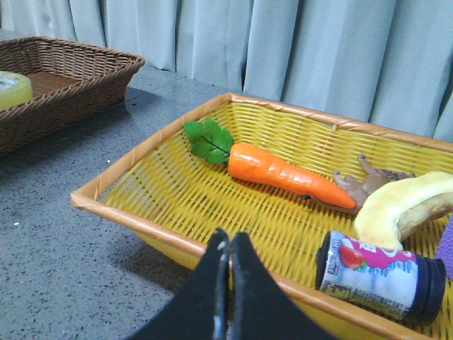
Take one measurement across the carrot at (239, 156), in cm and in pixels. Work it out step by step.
Real span ≈ 17.8 cm
Edge pixels: (184, 128), (337, 206)
Span in the image = √((337 − 184)² + (206 − 128)²) = 172 px
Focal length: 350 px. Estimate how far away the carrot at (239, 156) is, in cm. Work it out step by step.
Distance = focal length × real span ÷ span in the image = 350 × 17.8 ÷ 172 = 36.2 cm
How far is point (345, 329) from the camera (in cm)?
19.2
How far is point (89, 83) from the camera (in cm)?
44.6
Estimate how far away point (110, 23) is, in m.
0.75
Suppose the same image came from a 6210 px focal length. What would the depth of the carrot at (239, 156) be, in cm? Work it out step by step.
Distance = focal length × real span ÷ span in the image = 6210 × 17.8 ÷ 172 = 642.7 cm
